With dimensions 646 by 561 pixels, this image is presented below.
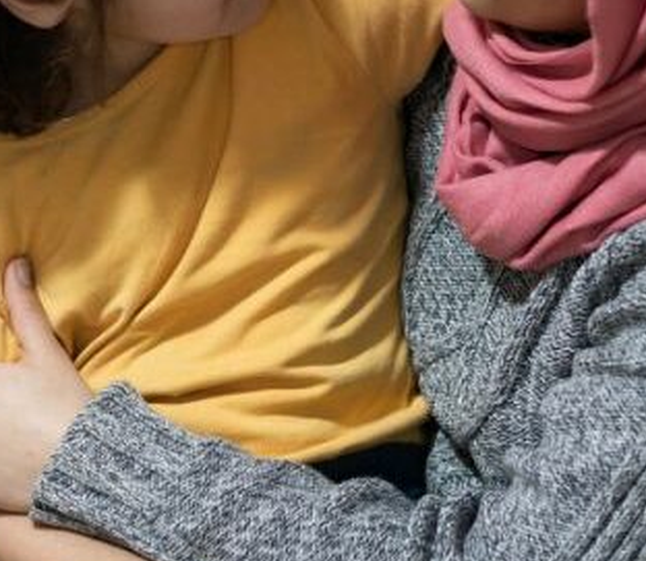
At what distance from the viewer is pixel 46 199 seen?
1.21 meters

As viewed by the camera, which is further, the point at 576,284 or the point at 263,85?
the point at 263,85

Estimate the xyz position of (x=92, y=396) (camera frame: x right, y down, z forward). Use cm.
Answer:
(-14, 7, 115)

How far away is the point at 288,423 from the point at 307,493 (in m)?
0.10

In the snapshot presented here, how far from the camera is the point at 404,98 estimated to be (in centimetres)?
127

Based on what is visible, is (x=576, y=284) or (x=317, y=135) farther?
(x=317, y=135)

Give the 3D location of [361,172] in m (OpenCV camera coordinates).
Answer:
(0.03, -0.07, 1.23)

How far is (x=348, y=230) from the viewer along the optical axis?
4.00ft

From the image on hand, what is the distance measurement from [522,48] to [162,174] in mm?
275

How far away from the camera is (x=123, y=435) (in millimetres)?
1106

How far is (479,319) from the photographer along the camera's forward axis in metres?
1.14

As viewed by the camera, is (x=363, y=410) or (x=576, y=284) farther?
(x=363, y=410)

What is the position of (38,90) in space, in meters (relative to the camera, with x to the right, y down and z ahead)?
(-0.18, -0.12, 1.20)

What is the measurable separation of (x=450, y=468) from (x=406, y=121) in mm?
248

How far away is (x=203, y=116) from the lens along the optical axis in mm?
1233

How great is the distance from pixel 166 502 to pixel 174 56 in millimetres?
320

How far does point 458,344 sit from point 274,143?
188 millimetres

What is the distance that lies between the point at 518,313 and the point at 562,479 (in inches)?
5.6

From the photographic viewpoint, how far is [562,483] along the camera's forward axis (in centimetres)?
98

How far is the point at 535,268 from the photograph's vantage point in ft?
3.51

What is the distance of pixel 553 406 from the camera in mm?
1010
